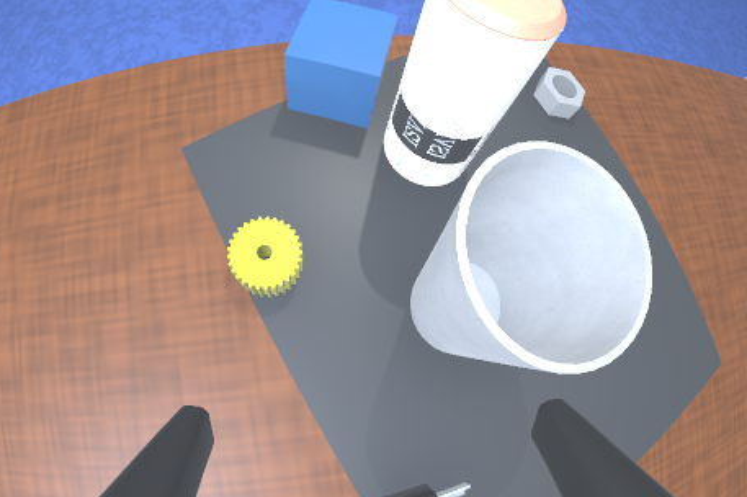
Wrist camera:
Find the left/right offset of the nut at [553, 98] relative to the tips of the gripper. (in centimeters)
right: 14.0cm
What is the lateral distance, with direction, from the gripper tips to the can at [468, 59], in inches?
right: 1.5in
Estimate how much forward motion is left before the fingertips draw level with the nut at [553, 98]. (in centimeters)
20.5cm
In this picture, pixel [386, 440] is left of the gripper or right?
right
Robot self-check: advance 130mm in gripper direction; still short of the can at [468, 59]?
no
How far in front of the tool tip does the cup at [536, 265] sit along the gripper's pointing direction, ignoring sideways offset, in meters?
0.106m
